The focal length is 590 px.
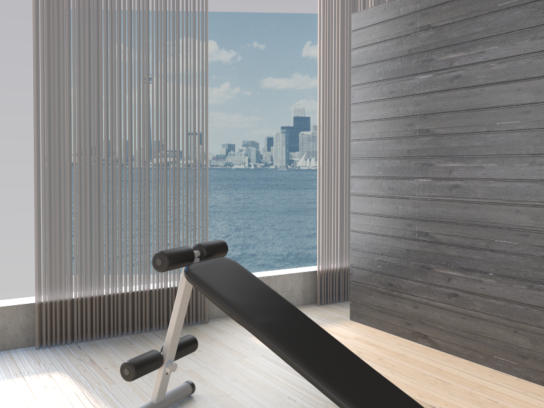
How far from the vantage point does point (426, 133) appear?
3469 mm

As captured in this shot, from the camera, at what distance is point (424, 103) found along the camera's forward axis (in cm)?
348

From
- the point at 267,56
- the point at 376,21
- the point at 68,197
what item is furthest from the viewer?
the point at 267,56

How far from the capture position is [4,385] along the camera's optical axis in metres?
2.97

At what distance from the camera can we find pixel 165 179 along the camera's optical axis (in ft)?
12.7

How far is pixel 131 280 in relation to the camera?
3.81m

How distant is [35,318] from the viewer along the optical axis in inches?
139

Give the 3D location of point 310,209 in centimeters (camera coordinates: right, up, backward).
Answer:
(221, -30, -3343)

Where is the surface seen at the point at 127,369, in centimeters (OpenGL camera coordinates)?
(-57, -65, -238)

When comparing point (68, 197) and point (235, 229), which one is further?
point (235, 229)

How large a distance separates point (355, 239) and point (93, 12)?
7.35 feet

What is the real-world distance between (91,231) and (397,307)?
197cm

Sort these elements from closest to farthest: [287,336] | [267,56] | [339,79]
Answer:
[287,336] → [339,79] → [267,56]

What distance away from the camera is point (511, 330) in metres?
3.02

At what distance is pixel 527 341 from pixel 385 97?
171 centimetres

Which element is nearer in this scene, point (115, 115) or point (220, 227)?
point (115, 115)

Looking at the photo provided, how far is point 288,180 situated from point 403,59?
97.4ft

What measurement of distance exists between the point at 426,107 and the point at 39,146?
2.30 meters

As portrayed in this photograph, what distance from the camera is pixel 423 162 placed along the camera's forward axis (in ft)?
11.5

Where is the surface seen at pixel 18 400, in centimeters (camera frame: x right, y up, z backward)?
(-116, -90, -278)

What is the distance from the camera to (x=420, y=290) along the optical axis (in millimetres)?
3560

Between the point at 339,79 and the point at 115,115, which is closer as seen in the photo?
the point at 115,115

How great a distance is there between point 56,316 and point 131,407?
1.16m
